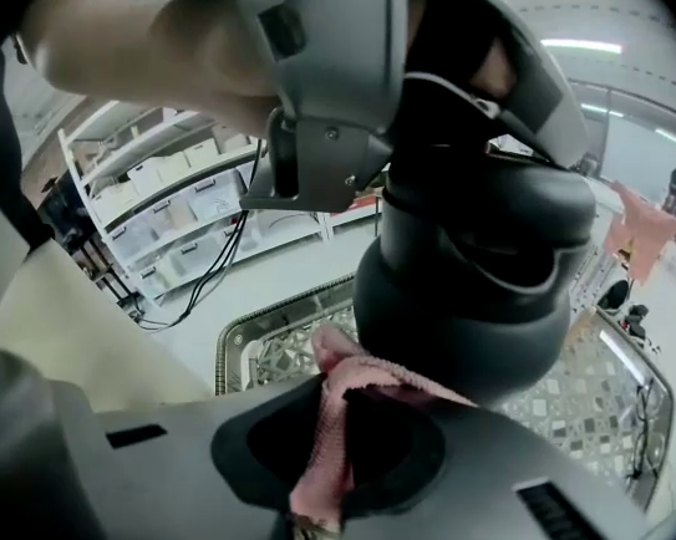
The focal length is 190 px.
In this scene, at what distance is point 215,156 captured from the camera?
4.008ft

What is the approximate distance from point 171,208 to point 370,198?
6.267 ft

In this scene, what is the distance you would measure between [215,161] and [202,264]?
924 millimetres

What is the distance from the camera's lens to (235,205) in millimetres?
1419

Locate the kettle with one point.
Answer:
(468, 276)

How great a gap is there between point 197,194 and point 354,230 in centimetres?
150.1

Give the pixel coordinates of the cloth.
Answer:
(362, 368)

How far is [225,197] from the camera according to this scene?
1.348 m

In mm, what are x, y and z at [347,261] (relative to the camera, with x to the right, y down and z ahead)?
(85, -69, 1584)

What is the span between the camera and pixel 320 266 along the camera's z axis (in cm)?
159.4

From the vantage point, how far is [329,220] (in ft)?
6.004

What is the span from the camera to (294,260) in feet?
5.655

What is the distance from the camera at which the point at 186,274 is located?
4.981 ft

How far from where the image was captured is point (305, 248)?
6.125 feet

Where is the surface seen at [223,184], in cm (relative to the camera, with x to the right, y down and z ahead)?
(-89.3, -68.3, 128.4)
